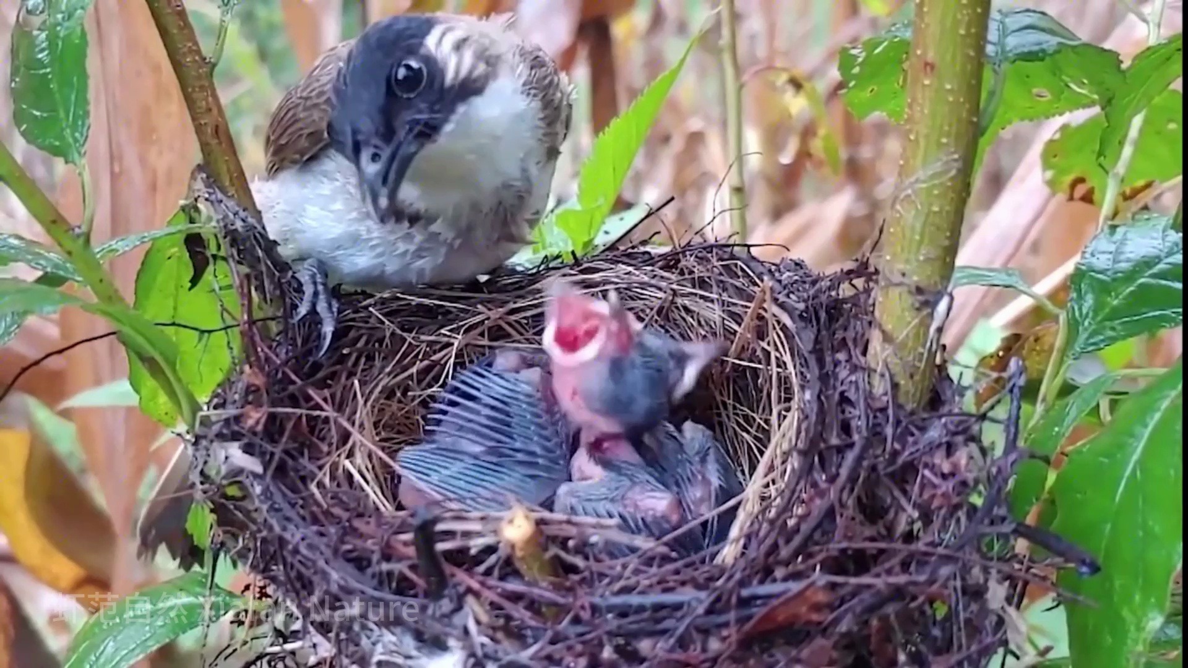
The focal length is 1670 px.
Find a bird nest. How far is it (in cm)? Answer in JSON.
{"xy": [467, 578], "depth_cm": 22.4}
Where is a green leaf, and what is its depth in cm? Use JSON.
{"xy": [1010, 77], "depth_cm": 25.4}
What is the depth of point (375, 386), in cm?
28.9
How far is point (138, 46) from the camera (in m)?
0.326
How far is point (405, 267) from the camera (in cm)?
30.1
